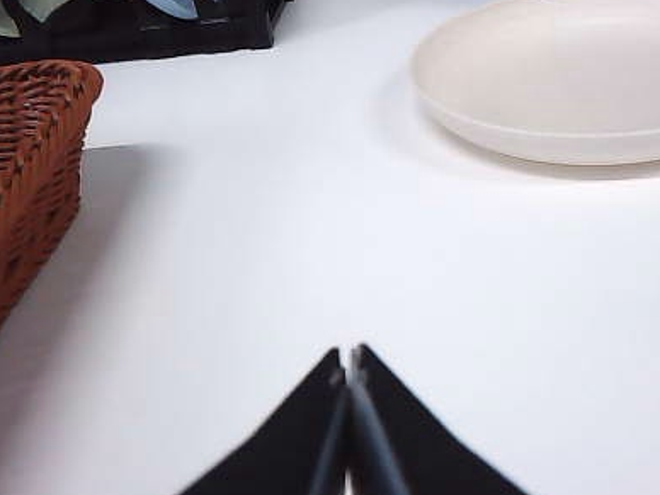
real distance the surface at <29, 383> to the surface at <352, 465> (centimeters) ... 22.5
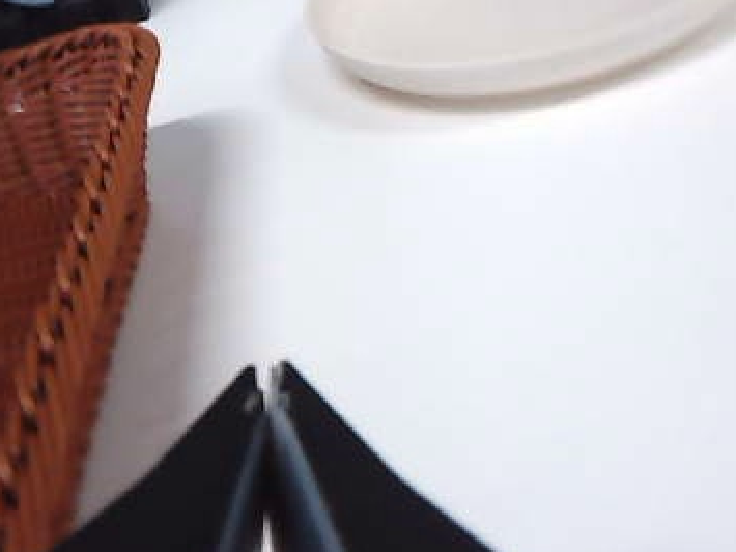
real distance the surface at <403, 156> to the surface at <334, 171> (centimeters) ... 2.8
